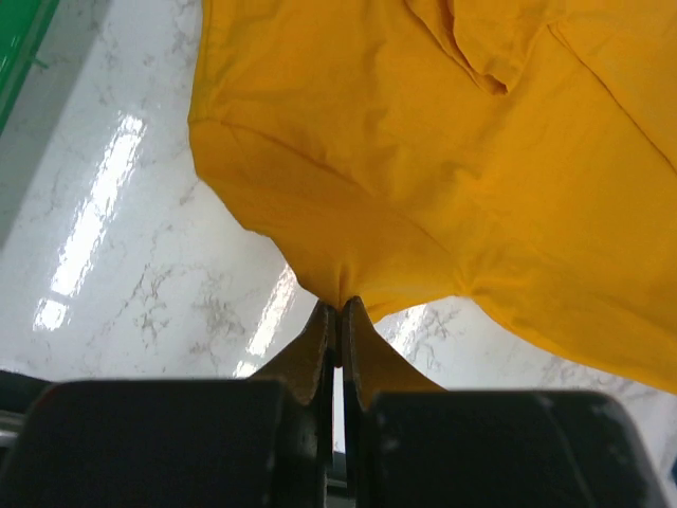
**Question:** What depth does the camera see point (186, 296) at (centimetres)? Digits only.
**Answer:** 27.7

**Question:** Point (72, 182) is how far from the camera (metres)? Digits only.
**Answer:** 0.240

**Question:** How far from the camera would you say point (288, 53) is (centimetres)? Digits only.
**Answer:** 25.7

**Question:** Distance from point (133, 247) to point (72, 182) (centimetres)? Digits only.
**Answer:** 5.0

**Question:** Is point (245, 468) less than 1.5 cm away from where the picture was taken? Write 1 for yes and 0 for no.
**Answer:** 0

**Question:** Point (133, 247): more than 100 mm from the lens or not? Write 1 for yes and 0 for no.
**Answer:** 1

